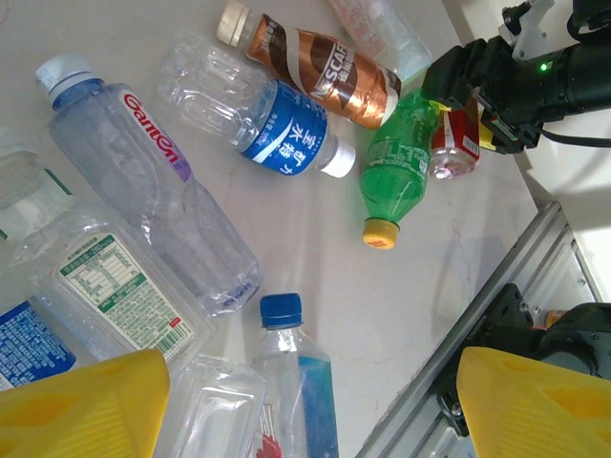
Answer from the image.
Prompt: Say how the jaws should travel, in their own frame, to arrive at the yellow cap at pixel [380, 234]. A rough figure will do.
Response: Move 6 centimetres to the right, 8 centimetres down and 23 centimetres forward.

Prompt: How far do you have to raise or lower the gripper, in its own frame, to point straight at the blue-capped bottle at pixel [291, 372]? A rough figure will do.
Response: 13 centimetres down.

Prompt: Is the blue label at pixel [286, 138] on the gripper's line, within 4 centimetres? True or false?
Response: True.

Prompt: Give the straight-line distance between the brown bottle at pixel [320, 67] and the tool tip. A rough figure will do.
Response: 27 centimetres.

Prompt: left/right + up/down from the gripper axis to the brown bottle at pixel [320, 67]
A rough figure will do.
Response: 1 centimetre to the right, 6 centimetres up.

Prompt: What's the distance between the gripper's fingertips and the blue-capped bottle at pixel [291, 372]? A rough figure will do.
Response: 18 centimetres.

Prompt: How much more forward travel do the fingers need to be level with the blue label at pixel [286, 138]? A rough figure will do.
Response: 20 centimetres.

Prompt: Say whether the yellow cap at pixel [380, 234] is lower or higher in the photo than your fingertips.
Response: In the photo, the yellow cap at pixel [380, 234] appears higher than the fingertips.

